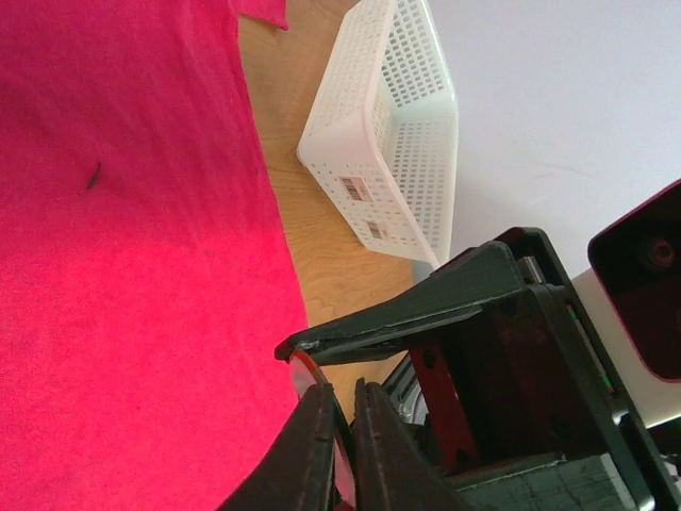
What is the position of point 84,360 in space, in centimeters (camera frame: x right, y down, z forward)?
(-14.2, 5.8, 23.2)

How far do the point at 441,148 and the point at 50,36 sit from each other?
0.52 meters

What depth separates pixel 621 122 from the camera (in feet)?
1.95

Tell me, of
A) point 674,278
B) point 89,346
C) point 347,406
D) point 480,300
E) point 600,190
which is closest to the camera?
point 674,278

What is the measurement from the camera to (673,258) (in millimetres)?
104

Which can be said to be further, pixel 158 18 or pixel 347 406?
pixel 347 406

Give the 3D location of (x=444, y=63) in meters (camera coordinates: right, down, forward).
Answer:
(0.163, -0.294, 0.629)

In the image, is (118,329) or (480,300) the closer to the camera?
(480,300)

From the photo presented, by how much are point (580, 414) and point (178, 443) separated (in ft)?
0.83

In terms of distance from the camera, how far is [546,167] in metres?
0.65

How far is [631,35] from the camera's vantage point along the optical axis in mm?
569

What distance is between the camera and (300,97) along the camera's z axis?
1.501 feet

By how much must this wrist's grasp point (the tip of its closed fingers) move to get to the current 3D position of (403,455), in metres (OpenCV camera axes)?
(0.009, -0.005, -0.034)

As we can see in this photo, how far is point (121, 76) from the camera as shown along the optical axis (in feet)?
0.88

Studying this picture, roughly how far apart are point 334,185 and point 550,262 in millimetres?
322

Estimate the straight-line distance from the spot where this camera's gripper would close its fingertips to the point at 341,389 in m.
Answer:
0.40

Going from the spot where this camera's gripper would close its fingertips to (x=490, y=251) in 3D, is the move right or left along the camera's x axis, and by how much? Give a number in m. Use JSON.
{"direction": "right", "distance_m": 0.050}

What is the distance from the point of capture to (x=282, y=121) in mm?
422

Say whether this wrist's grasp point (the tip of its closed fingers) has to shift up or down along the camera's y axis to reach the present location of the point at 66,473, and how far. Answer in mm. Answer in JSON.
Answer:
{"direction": "down", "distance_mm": 80}

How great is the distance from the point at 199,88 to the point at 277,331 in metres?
0.22

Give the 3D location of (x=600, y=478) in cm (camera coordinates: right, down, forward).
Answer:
(7.2, 6.0, 11.2)

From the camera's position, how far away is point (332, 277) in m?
0.49

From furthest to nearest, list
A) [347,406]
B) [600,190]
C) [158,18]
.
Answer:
[600,190] > [347,406] > [158,18]

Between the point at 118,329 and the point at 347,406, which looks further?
the point at 347,406

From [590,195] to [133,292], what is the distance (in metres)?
0.64

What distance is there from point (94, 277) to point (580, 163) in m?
0.66

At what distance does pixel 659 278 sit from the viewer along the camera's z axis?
0.11m
